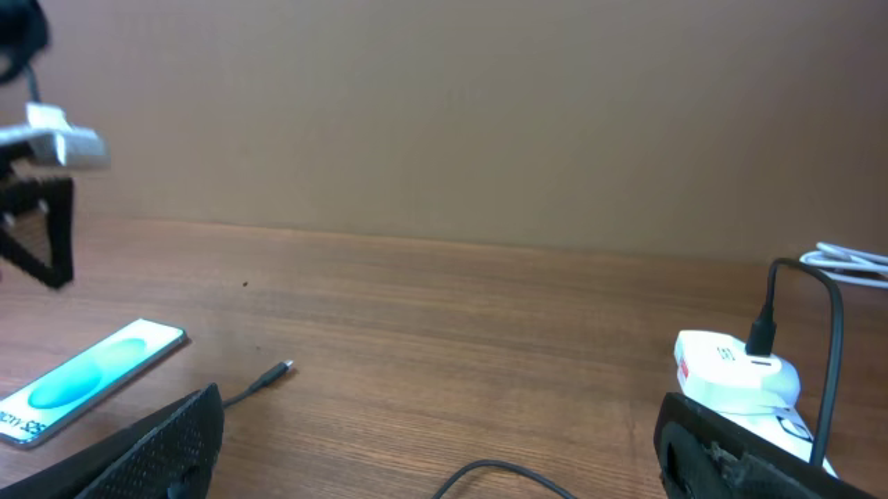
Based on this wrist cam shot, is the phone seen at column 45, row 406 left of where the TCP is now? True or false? True
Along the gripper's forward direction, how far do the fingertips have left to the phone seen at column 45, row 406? Roughly 191 millimeters ahead of the tips.
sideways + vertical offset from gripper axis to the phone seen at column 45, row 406 Shift 309 millimeters to the left and 186 millimeters down.
